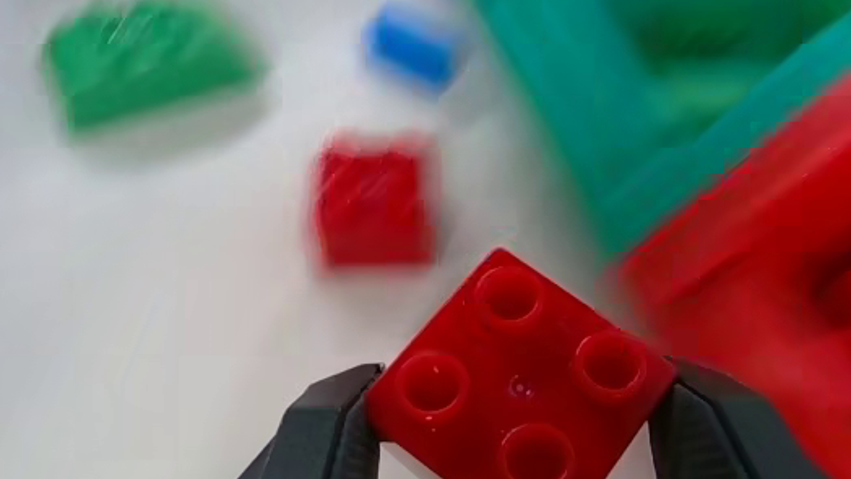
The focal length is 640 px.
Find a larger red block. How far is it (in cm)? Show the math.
Position in the image: (520, 395)
Endpoints: (427, 326), (614, 465)
Span in the image = √((614 - 427)² + (465 - 326)²) = 233 px
Physical span ≈ 3.2 cm
Depth = focal length × physical span / span in the image = 640 × 3.2 / 233 = 8.8 cm
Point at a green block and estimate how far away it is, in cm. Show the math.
Position in the image: (142, 54)
Endpoints: (49, 76), (234, 27)
Span in the image = √((234 - 49)² + (76 - 27)²) = 191 px
Physical span ≈ 5.7 cm
Depth = focal length × physical span / span in the image = 640 × 5.7 / 191 = 19.1 cm
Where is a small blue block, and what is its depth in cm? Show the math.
Position in the image: (413, 44)
Endpoints: (372, 24), (459, 67)
Span in the image = √((459 - 372)² + (67 - 24)²) = 97 px
Physical span ≈ 3.3 cm
Depth = focal length × physical span / span in the image = 640 × 3.3 / 97 = 21.8 cm
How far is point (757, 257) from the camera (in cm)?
12.0
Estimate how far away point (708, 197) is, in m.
0.13
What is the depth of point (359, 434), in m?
0.08
